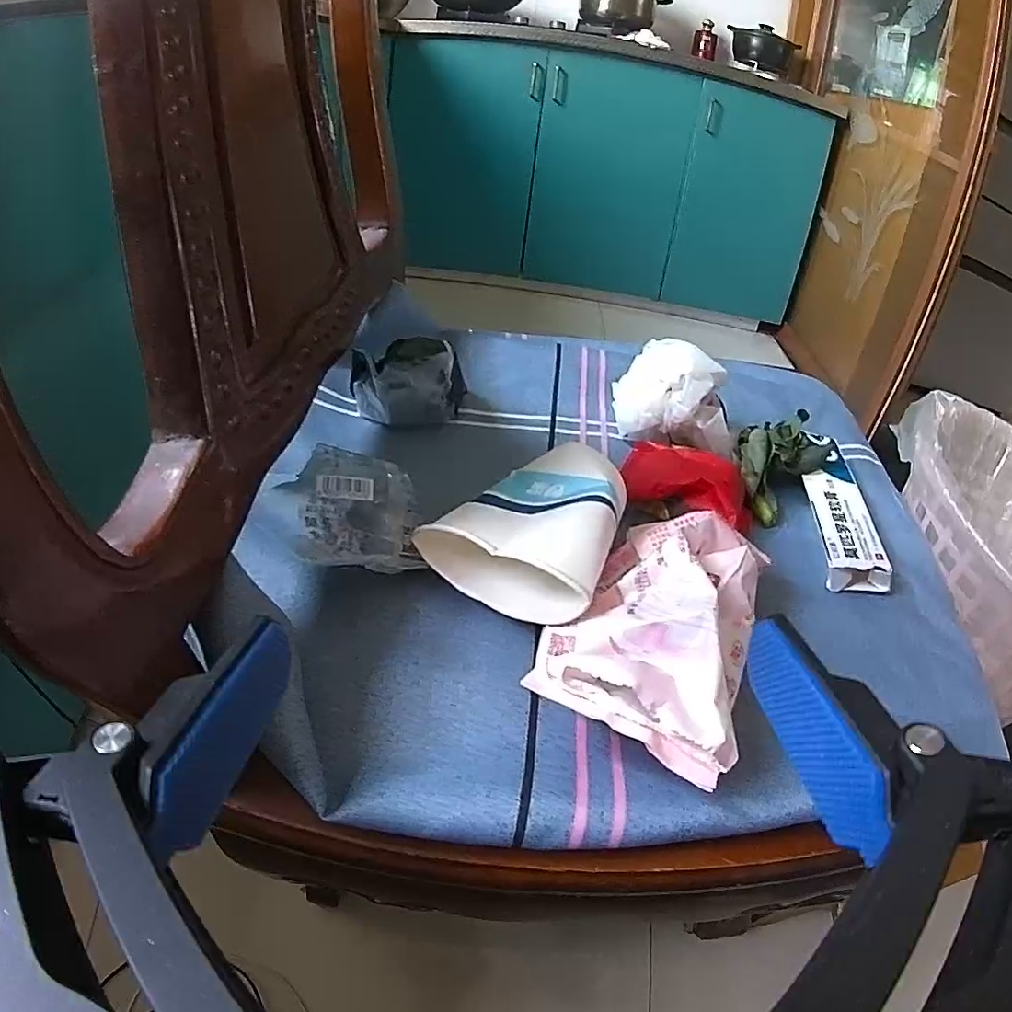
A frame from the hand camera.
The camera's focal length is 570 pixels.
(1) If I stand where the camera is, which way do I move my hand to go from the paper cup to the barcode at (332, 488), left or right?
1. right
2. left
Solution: 2. left
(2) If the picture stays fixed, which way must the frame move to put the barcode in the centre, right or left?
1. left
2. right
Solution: 1. left
